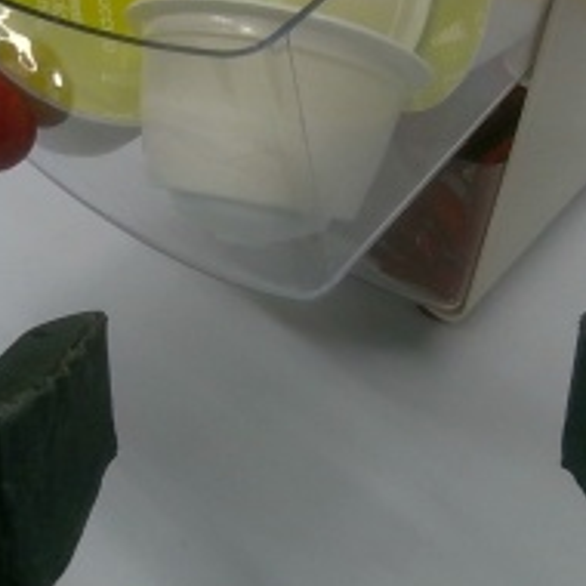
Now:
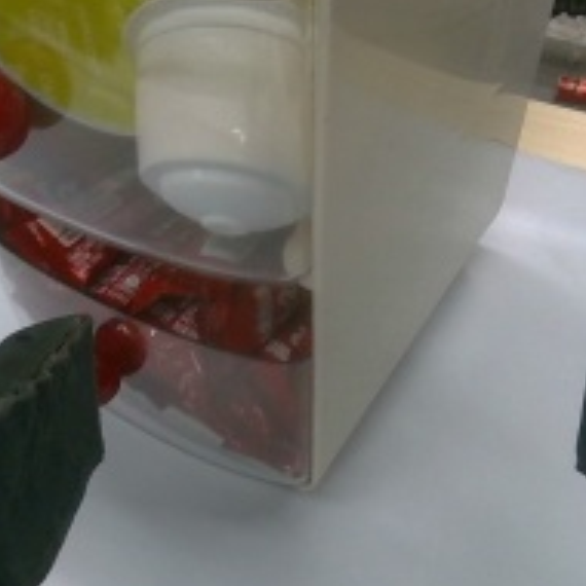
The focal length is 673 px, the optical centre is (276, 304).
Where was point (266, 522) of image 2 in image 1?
[404, 353]
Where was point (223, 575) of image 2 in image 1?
[361, 390]
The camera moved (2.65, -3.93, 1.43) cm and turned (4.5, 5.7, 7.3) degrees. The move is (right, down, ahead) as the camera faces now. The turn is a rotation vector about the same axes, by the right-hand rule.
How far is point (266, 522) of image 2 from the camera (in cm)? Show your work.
In image 1: (404, 353)
Lens distortion: small
Corrected for the turn = (404, 353) rotated by (-4.5, -5.7, -7.3) degrees = (345, 393)
Parallax in y = 393 − 522 = -129 px
Pixels from centre = 393 − 304 = 89 px
Depth = (focal length × move down − pixels from centre × move ahead) ÷ parallax = (673 × (-3.93) − 89 × 1.43) ÷ (-129) = (-2644.89 − 127.27) ÷ (-129) = -2772.16 ÷ (-129) = 21.5 cm
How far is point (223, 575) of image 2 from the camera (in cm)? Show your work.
In image 1: (361, 390)
Lens distortion: small
Corrected for the turn = (361, 390) rotated by (-4.5, -5.7, -7.3) degrees = (308, 436)
Parallax in y = 436 − 575 = -139 px
Pixels from centre = 436 − 304 = 132 px
Depth = (focal length × move down − pixels from centre × move ahead) ÷ parallax = (673 × (-3.93) − 132 × 1.43) ÷ (-139) = (-2644.89 − 188.76) ÷ (-139) = -2833.65 ÷ (-139) = 20.4 cm
